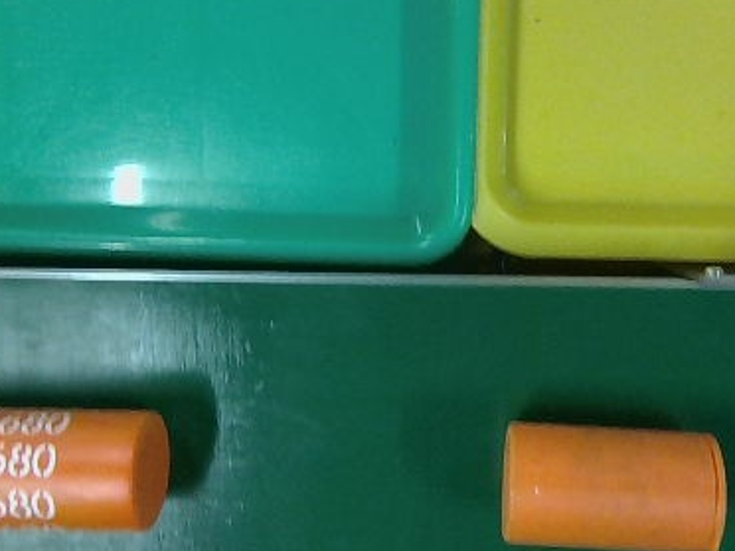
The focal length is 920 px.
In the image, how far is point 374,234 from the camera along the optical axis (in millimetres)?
418

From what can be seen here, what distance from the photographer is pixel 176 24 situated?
0.435 meters

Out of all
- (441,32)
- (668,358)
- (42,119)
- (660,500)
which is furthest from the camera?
(42,119)

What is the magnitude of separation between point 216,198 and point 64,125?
7.8cm

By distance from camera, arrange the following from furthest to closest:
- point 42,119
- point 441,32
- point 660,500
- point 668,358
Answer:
point 42,119, point 441,32, point 668,358, point 660,500

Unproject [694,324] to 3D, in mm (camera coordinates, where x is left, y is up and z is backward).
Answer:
(-133, -20, -366)

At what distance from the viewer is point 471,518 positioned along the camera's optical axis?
0.382 m

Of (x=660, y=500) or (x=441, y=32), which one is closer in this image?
(x=660, y=500)

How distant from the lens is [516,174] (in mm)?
427

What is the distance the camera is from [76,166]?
446mm

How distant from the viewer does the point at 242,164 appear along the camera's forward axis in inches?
17.23

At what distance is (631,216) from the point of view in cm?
41.3

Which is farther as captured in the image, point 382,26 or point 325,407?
point 382,26

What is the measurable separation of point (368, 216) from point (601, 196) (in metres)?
0.110

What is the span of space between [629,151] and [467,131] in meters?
0.082

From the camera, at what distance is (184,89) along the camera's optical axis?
43.7cm

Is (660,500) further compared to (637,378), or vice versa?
(637,378)

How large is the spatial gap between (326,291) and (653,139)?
171 millimetres

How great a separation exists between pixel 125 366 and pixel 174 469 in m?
0.048

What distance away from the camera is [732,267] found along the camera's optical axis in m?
0.406

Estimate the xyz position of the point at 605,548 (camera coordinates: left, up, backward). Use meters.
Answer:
(-0.094, -0.108, -0.356)

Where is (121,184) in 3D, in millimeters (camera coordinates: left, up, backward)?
(115, 42, -445)

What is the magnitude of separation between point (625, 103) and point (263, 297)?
0.189 meters
